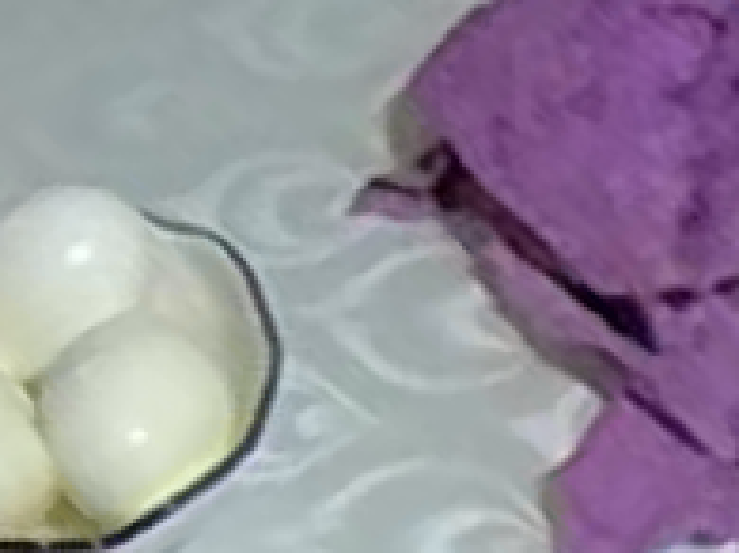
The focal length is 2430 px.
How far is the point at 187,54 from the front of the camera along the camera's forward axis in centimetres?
68.0

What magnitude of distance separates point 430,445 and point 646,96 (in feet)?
0.343

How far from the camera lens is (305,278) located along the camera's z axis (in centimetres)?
61.9

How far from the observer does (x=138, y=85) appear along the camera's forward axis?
0.672m

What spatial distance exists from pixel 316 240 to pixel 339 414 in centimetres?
6.0

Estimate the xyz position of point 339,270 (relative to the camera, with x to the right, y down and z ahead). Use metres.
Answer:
(-0.008, -0.001, 0.619)

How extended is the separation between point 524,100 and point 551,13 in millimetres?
34

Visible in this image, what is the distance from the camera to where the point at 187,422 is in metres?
0.528

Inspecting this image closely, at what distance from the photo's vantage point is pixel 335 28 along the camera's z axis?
68.2 cm

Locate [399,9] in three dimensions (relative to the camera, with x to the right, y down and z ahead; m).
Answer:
(0.008, -0.075, 0.684)

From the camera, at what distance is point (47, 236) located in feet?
1.824

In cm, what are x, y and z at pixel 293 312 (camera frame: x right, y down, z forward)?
(-1.9, 0.9, 60.9)

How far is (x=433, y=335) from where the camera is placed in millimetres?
601

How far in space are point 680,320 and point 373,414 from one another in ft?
0.250

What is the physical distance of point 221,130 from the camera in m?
0.657

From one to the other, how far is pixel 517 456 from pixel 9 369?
121mm

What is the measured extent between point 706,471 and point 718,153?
86mm

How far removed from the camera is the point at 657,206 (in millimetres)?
576
